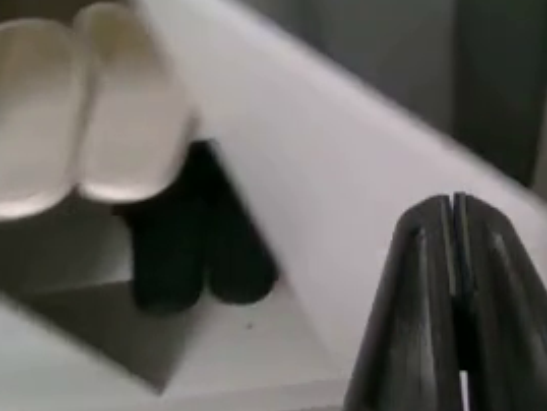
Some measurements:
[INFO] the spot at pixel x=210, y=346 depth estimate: 94.5cm
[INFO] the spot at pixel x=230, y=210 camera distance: 74.7cm
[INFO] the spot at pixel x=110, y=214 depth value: 81.8cm
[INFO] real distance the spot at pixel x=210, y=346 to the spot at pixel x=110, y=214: 24.5cm
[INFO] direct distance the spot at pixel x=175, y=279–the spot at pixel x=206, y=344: 24.2cm
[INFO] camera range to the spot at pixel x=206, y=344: 94.7cm
